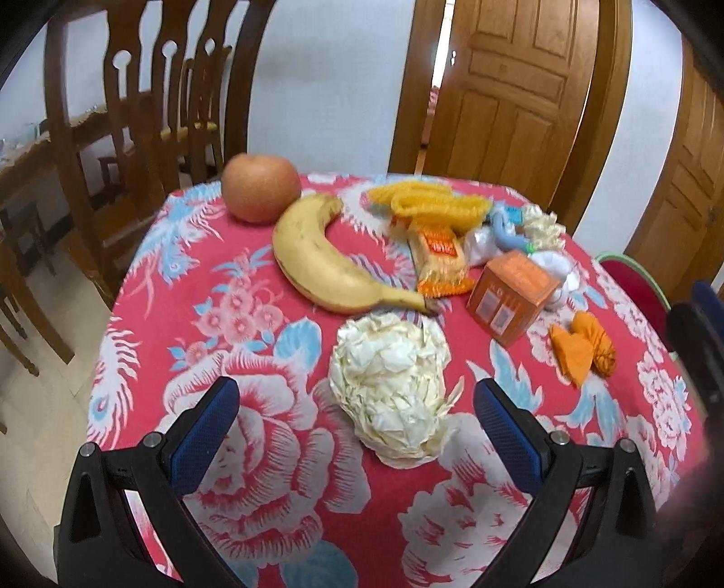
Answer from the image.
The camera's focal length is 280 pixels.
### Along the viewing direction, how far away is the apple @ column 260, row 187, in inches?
Approximately 8.3in.

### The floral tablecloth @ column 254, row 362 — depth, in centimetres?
Approximately 14.8cm.

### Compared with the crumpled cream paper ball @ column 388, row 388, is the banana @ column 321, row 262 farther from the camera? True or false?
True.

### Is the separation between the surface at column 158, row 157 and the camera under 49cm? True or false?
True.

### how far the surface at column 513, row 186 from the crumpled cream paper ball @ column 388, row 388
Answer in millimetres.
Approximately 1613mm.

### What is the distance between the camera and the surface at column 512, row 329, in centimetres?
Approximately 16.3cm.

